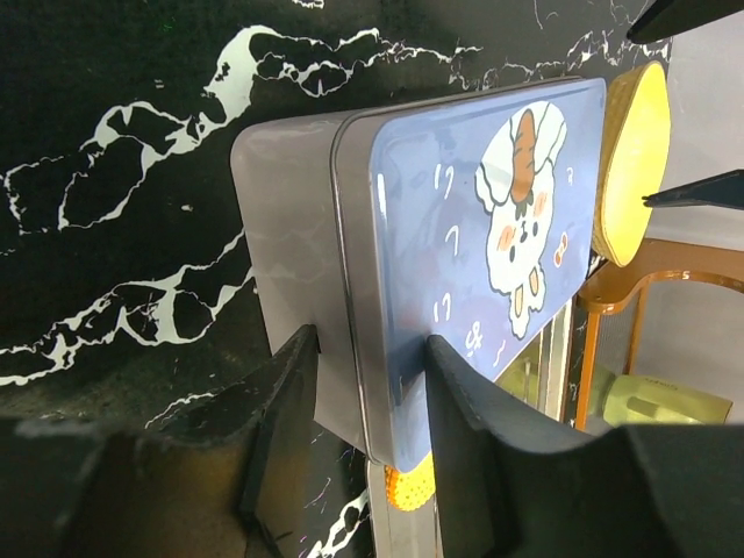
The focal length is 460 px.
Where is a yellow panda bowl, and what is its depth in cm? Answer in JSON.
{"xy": [639, 159], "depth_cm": 41.6}
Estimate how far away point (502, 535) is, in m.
0.06
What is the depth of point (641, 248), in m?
0.49
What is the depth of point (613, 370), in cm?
53.8
